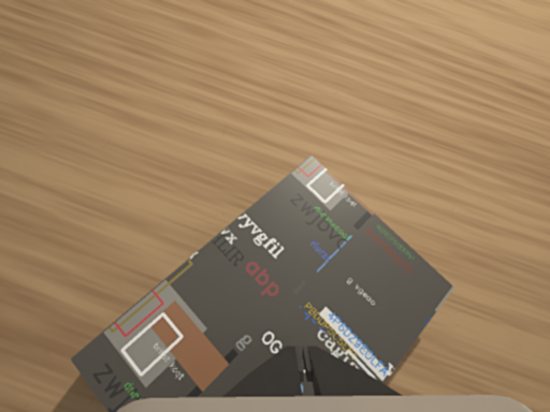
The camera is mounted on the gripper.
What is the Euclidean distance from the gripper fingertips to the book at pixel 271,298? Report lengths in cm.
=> 4
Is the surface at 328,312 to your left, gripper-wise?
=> No
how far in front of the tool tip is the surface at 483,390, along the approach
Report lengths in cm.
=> 6
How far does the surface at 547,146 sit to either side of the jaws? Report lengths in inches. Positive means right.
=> 9
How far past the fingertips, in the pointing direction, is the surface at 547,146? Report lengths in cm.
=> 13
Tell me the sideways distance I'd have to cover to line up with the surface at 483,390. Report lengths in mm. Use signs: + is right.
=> 116
